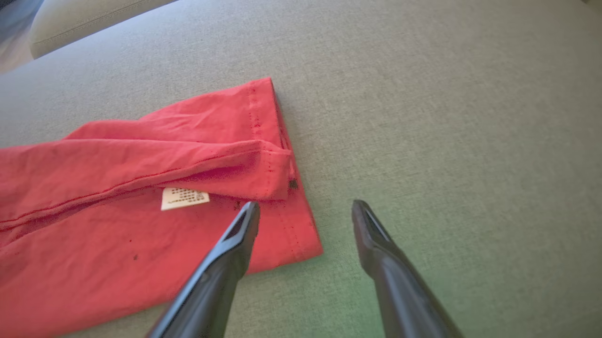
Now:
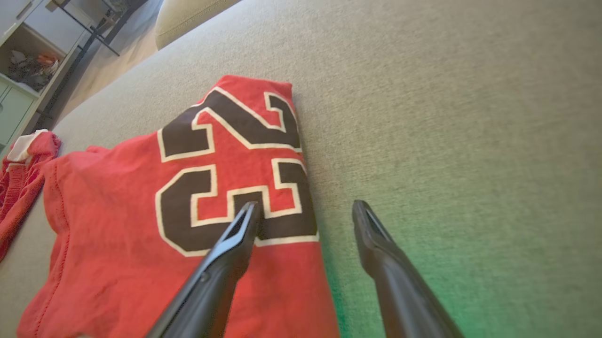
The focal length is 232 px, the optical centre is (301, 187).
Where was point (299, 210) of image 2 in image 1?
moved
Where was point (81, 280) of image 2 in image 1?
out of view
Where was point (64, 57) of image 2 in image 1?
out of view
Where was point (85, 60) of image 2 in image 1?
out of view
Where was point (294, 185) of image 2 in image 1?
moved
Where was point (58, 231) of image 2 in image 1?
out of view
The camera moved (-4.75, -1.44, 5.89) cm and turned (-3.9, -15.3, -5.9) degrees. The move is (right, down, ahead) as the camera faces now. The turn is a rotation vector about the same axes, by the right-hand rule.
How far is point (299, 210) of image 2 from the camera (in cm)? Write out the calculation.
In image 1: it moved, so can't triangulate
Estimated depth ≈ 10.6 cm
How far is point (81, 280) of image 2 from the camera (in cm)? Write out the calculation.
In image 1: out of view, so can't triangulate
Estimated depth ≈ 14.3 cm
